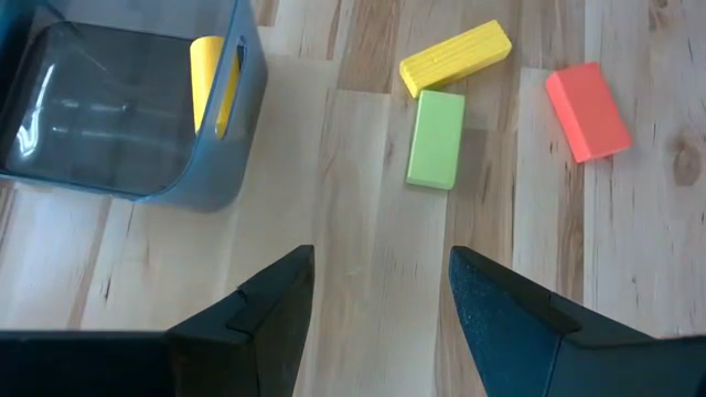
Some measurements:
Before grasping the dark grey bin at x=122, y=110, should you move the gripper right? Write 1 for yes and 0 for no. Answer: 0
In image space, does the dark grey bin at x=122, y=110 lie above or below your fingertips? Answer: above
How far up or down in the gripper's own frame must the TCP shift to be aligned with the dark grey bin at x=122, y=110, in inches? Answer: up: 1.2
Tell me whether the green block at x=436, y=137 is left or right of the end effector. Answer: right
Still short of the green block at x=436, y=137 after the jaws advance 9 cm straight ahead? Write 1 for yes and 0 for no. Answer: 1
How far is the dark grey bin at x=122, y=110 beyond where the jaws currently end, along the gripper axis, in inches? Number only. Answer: 6.2
